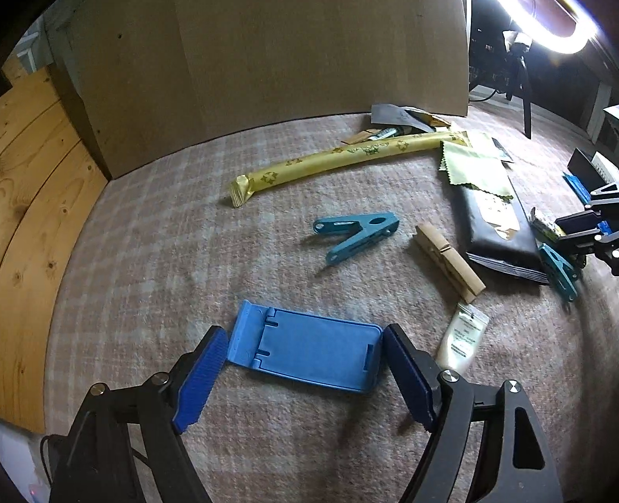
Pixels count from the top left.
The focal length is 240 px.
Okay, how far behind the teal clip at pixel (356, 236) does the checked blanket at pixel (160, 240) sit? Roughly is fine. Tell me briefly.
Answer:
Depth difference is 34 millimeters.
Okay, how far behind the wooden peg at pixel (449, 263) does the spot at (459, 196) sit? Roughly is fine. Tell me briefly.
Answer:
Depth difference is 34 millimeters.
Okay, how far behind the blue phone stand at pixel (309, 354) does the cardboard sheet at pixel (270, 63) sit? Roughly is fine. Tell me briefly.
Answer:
Depth difference is 105 millimeters.
